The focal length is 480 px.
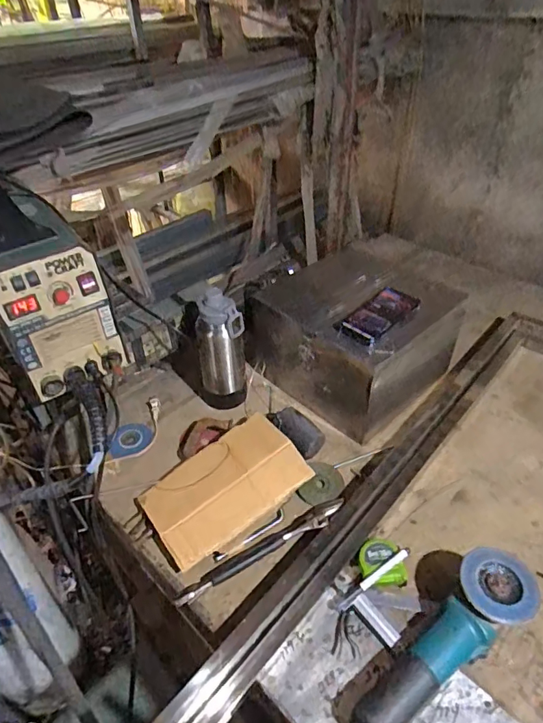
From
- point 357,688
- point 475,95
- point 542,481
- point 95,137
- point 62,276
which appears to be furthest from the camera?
point 475,95

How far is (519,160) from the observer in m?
1.755

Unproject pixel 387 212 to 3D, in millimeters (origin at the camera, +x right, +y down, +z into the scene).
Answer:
(555, -714, 2288)

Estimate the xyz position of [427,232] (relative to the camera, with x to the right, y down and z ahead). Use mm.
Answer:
(689, -568, 2107)

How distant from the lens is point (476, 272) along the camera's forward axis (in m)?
1.369

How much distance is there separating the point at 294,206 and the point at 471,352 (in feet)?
4.632

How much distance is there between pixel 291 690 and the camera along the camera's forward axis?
2.026 ft

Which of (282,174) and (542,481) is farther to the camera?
(282,174)

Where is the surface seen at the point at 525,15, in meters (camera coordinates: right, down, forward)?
(0.801, -1.090, 1.506)

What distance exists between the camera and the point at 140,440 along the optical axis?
920mm

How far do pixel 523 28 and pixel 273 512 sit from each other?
172.8 cm

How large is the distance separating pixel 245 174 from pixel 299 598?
220.7cm

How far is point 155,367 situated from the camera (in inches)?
42.62

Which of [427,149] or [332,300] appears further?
[427,149]

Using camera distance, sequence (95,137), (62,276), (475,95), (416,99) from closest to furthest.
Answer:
(62,276) < (95,137) < (475,95) < (416,99)

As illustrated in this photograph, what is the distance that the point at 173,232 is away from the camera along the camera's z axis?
184.6 cm

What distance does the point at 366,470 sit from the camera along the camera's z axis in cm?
85.9

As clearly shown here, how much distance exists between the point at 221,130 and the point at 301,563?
1.048 meters

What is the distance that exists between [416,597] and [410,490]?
18.6 centimetres

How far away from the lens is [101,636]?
1410mm

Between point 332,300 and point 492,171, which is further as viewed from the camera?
point 492,171

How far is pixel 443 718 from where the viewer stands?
0.585 m

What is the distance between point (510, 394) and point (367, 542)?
0.501 meters
